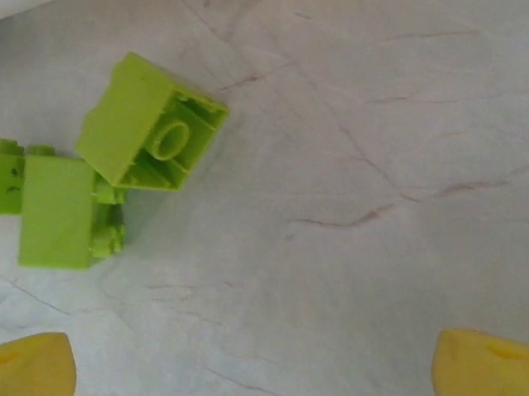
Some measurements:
Test: the green brick near <150, 129> width greater than 2 centimetres?
yes

From the camera, how far is the green brick near <150, 129>? Report lengths in cm. No need to be exact. Just the number.
12

